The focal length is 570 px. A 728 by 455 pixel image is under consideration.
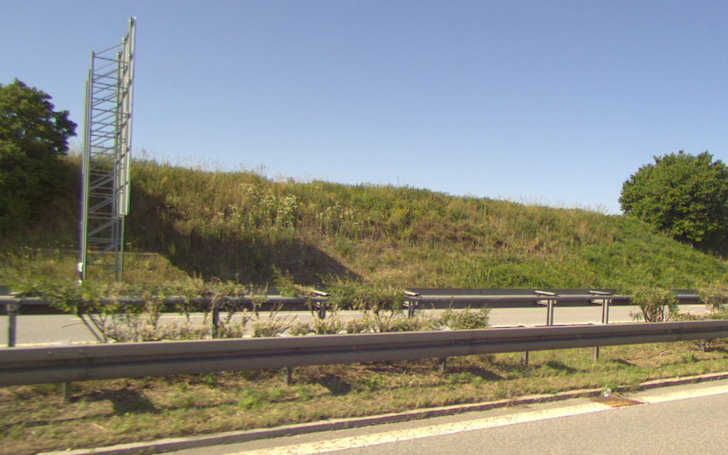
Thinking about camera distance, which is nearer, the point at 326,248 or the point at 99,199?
the point at 99,199

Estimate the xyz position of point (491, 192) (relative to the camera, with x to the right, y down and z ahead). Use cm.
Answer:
(778, -200, 3466)

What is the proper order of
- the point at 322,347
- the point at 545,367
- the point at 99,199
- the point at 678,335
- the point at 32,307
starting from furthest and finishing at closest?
1. the point at 99,199
2. the point at 678,335
3. the point at 545,367
4. the point at 32,307
5. the point at 322,347

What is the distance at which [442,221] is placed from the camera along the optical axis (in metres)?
30.8

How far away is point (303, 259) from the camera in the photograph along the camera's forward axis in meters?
24.5

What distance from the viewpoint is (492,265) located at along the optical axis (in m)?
28.6

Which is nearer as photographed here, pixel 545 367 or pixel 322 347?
pixel 322 347

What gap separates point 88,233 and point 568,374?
1977cm

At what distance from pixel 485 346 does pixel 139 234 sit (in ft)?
60.9

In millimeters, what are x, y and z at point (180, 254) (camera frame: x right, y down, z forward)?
(-6970, 1008, 22507)

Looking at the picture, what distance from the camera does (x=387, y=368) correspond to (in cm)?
678

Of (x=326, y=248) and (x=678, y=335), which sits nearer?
(x=678, y=335)

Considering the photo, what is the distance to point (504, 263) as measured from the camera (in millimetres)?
28870

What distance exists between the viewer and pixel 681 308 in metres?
9.93

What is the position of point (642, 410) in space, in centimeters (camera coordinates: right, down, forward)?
(304, 192, 597)

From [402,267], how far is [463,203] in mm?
8108

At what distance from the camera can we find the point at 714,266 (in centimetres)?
3869

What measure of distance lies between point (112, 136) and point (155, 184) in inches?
140

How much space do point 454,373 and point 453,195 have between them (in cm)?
2740

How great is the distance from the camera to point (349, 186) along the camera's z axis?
30.9 m

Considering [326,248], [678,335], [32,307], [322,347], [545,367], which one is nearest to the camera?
[322,347]

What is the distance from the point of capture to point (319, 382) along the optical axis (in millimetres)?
6160

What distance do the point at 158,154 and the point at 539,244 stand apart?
20.5m
